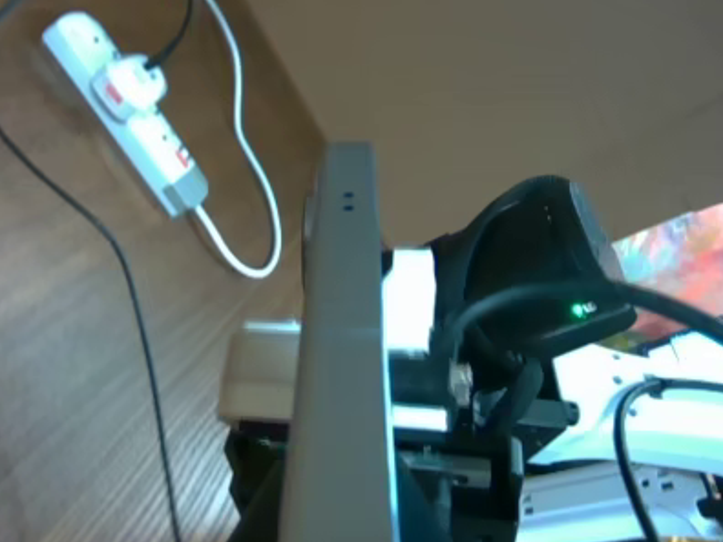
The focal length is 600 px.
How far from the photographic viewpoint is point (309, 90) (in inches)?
36.62

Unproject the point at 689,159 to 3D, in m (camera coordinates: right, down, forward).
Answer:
(0.461, -0.157, 0.851)

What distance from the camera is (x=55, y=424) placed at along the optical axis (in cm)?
40.2

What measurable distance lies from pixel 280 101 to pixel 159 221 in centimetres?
37.1

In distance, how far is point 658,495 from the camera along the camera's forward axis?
0.412 meters

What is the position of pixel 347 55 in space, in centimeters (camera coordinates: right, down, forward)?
(-2.2, -32.4, 89.4)

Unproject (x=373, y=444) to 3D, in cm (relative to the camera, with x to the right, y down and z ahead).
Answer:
(0.1, 2.1, 7.1)

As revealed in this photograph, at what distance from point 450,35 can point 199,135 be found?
1.308 ft

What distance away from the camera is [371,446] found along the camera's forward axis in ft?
0.233

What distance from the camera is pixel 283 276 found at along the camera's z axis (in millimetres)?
709

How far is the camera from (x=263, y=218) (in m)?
0.718

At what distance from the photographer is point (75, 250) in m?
0.467

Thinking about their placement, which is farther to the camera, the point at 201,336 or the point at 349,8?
the point at 349,8

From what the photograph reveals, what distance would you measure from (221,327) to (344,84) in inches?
19.22

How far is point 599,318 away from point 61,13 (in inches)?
22.05

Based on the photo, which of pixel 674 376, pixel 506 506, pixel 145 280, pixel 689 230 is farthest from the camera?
pixel 689 230

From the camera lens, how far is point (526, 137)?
88.3 centimetres

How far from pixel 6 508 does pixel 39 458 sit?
3.6cm

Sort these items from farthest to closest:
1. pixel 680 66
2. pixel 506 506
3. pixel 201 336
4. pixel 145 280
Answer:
pixel 680 66 → pixel 201 336 → pixel 145 280 → pixel 506 506

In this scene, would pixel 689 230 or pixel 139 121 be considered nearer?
pixel 139 121

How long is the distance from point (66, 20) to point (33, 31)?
3.0 cm

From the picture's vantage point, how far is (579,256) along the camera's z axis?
212 millimetres

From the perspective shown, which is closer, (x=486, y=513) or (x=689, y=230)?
(x=486, y=513)
